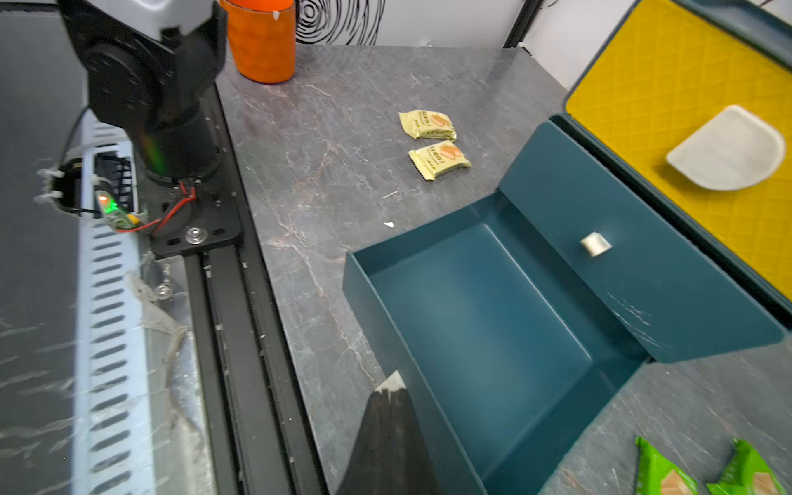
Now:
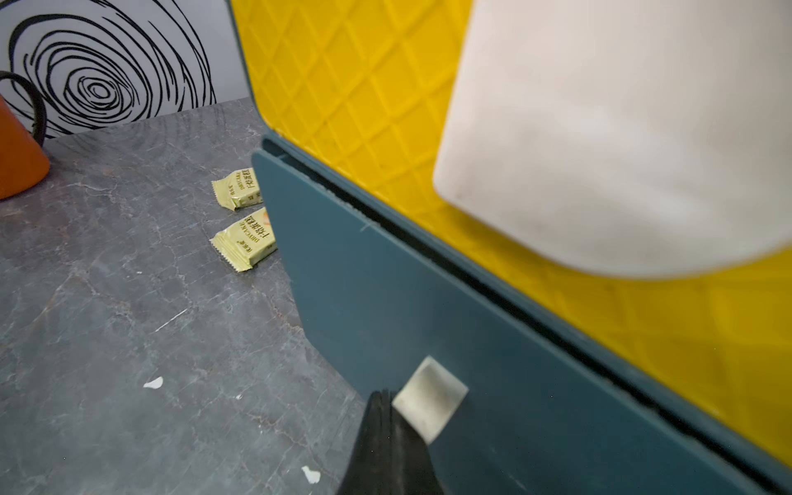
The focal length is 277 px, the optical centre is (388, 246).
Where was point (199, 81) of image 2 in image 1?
[371, 21]
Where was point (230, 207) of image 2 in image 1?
[413, 135]
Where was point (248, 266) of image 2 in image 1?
[432, 178]
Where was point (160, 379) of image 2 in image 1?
[391, 223]
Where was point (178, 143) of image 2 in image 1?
[366, 73]
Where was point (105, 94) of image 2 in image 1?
[311, 15]
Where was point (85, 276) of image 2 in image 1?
[336, 151]
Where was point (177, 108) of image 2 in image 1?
[349, 38]
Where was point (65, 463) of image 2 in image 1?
[357, 244]
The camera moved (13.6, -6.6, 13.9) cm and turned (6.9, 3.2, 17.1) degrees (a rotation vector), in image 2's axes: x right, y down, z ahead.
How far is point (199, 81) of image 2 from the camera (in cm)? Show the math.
Same point in image 1: (371, 21)
Lens distortion: small, but non-square pixels can throw off triangulation
Depth ≈ 45.9 cm
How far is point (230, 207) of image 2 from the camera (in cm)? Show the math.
Same point in image 1: (413, 135)
Lens distortion: small
With the camera's turn undone = (413, 135) rotated by (-6.9, -3.2, -17.1) degrees = (369, 172)
Parallax in x = 369 - 230 = 139 px
Pixels from centre = 369 - 388 = -19 px
Depth = (focal length · move right - pixels from centre · move ahead) / parallax = (277 · 13.6 - (-19) · 13.9) / 139 = (3767.2 - (-264.1)) / 139 = 4031.3 / 139 = 29.0 cm
